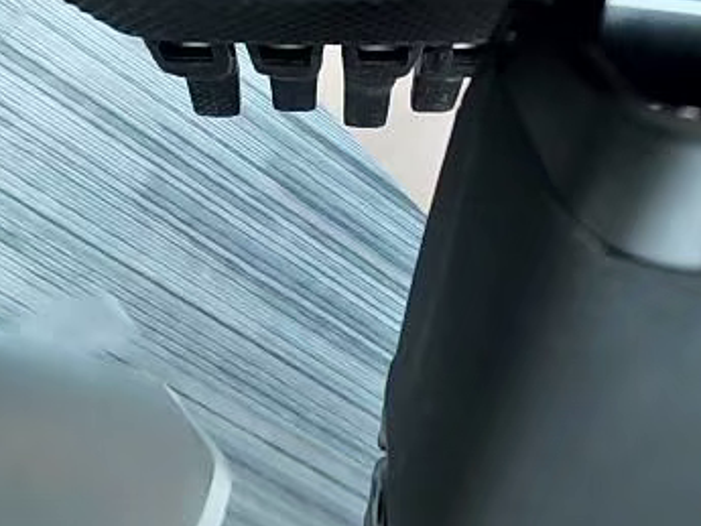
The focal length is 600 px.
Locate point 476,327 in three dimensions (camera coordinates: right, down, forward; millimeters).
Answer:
(11, 6, 56)

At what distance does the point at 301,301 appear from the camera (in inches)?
20.86

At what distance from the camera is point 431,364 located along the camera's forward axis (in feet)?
0.205

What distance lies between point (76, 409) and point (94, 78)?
443mm

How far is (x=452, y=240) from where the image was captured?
61 mm

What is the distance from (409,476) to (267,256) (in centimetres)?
46.2

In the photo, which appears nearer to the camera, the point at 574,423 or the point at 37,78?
the point at 574,423

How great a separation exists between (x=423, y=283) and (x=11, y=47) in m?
0.503

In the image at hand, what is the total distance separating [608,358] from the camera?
0.049 meters

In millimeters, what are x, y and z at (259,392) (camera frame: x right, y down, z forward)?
(-76, 106, 509)

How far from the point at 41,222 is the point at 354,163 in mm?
268

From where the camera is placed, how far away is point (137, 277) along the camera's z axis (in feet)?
1.577

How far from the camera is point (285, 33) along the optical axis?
8.2cm

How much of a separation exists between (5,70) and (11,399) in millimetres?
455

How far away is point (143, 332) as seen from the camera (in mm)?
478

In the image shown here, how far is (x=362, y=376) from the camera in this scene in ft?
1.787

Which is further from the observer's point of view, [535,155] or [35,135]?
[35,135]

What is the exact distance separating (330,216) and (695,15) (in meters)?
0.502

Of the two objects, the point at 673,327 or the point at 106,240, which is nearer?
the point at 673,327

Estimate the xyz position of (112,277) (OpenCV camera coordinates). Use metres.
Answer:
(-0.186, 0.010, 0.473)

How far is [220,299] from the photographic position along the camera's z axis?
0.504 m
